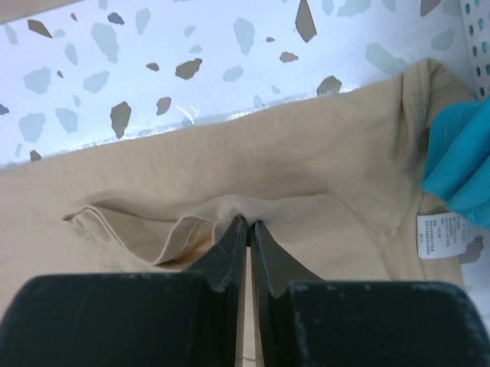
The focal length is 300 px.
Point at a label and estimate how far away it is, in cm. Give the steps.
Position in the image: (442, 233)
Edge pixels: (417, 237), (469, 234)
Size in pixels = sqrt((469 - 417)**2 + (237 - 234)**2) = 52 px
Physical size ~ 3.4 cm
Depth = focal length * physical size / size in pixels = 300 * 3.4 / 52 = 19.6 cm
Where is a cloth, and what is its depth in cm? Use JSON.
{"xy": [456, 173], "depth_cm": 12.0}
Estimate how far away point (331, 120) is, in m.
0.19
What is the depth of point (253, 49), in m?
0.19
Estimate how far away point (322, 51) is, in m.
0.19
